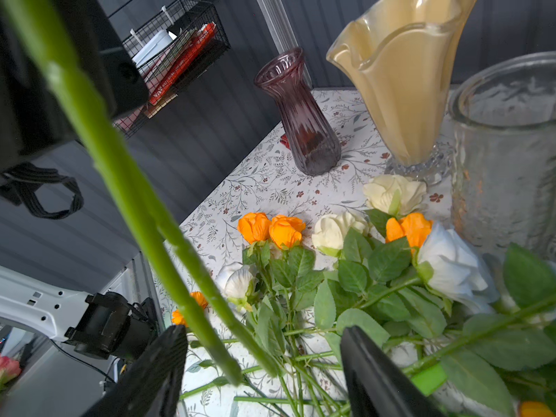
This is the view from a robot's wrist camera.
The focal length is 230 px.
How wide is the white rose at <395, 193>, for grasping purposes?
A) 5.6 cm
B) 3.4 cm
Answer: A) 5.6 cm
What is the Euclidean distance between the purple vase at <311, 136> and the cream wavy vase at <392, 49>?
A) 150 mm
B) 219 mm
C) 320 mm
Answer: B) 219 mm
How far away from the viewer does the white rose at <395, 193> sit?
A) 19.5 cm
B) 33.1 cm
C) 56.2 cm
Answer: B) 33.1 cm
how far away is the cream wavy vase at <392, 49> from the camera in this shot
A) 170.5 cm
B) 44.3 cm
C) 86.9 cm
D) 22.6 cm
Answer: D) 22.6 cm
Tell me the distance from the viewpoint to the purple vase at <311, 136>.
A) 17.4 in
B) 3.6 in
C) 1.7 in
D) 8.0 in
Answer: A) 17.4 in
